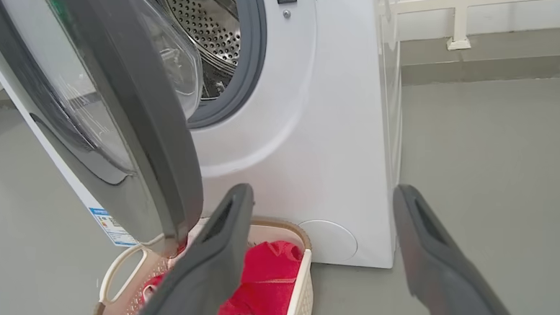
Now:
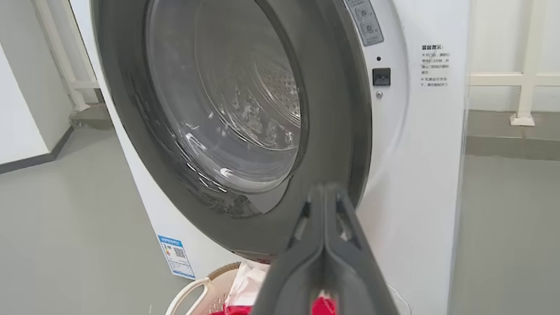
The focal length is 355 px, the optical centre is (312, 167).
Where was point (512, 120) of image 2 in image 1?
[449, 45]
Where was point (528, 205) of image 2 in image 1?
[468, 126]
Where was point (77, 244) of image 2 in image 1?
[11, 233]
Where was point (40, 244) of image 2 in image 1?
out of view
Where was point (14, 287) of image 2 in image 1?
out of view
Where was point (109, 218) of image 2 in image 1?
[42, 200]
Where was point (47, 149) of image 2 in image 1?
out of view
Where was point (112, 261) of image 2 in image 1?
[51, 244]
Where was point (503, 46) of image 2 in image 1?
out of view
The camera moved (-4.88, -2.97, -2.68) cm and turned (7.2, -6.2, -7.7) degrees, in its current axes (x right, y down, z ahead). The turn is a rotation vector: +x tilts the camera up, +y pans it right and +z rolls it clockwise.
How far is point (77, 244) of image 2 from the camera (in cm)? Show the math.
In image 1: (11, 233)
Lens distortion: too large to triangulate
Estimated depth ≈ 102.5 cm
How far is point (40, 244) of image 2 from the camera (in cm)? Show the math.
In image 1: out of view, so can't triangulate
Estimated depth ≈ 104.2 cm
